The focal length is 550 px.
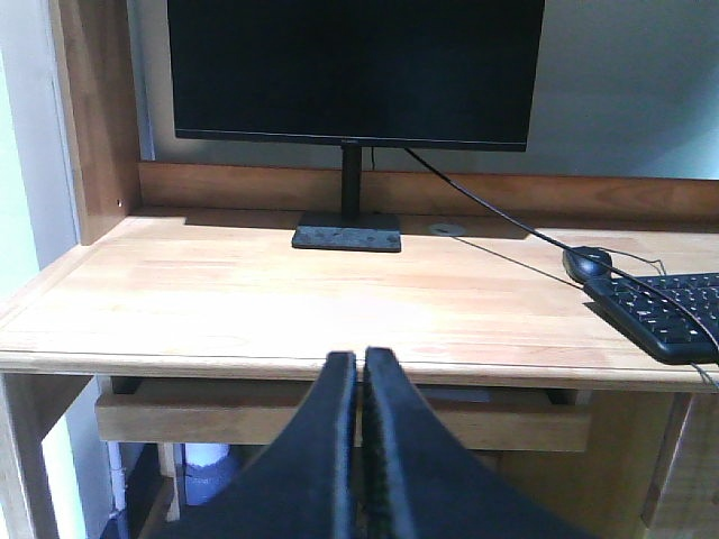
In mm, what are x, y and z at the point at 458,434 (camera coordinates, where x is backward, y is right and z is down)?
(-605, 107, 199)

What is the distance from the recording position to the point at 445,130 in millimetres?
857

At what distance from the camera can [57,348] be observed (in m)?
0.561

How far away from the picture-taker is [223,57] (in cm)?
81.4

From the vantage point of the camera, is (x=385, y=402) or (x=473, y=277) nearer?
(x=385, y=402)

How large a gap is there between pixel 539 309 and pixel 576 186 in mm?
432

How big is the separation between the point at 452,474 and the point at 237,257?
0.760m

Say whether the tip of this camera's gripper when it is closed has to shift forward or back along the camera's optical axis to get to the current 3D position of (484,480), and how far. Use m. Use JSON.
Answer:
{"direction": "back", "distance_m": 0.049}

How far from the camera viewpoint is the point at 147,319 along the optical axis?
626 millimetres

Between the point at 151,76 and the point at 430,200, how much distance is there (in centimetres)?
55.2

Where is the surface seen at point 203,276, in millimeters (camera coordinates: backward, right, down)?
(-740, -207, 35)

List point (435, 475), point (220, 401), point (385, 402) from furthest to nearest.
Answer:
point (220, 401) → point (385, 402) → point (435, 475)

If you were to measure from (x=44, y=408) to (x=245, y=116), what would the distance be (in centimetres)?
47.5

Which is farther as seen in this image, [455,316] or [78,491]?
[78,491]

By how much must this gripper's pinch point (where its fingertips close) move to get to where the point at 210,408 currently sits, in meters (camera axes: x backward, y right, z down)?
(-0.468, -0.157, 0.136)

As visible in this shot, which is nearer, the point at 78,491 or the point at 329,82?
the point at 329,82

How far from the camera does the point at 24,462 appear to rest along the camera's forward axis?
2.069ft

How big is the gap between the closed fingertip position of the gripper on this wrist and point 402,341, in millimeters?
492

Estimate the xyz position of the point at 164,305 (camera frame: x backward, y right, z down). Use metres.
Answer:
(-0.657, -0.230, 0.065)

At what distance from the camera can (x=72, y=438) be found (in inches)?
37.84

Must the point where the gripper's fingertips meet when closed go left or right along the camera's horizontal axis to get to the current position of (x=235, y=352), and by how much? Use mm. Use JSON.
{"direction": "left", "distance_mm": 127}

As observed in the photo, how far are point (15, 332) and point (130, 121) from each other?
495 mm

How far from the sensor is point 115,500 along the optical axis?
1.045m

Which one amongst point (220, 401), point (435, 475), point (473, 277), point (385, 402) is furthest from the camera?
point (473, 277)

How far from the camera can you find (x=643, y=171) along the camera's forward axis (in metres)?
1.086

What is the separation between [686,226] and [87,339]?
1.037 metres

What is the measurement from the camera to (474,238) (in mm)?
930
